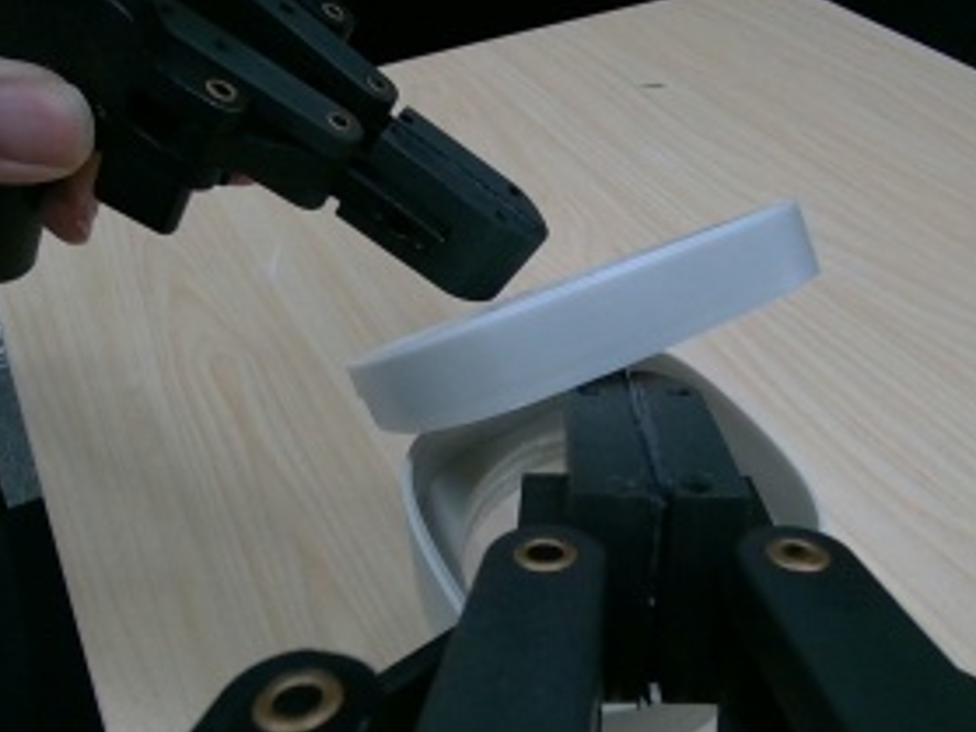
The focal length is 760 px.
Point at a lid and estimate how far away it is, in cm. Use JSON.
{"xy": [592, 316], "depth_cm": 9.5}
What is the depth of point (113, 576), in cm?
24.5
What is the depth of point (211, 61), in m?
0.137
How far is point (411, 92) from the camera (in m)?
0.466
